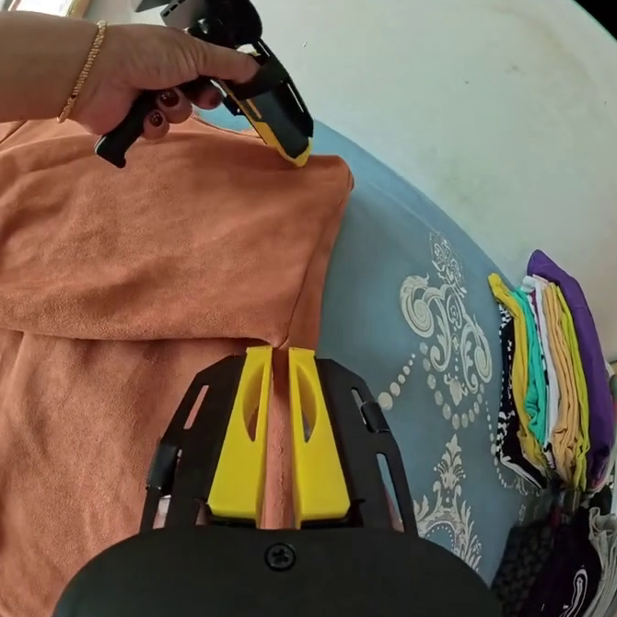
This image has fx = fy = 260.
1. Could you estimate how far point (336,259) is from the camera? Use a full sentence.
The camera is separated from point (336,259) by 37.6 cm.
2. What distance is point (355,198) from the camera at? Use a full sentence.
Point (355,198) lies at roughly 46.5 cm from the camera.
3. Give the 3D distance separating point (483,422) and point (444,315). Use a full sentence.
The estimated distance from point (444,315) to point (483,422) is 21.4 cm.
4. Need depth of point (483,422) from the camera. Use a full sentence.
Measured from the camera, point (483,422) is 39.5 cm away.
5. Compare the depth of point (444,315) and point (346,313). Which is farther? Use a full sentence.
Of point (444,315) and point (346,313), the one farther from the camera is point (444,315).
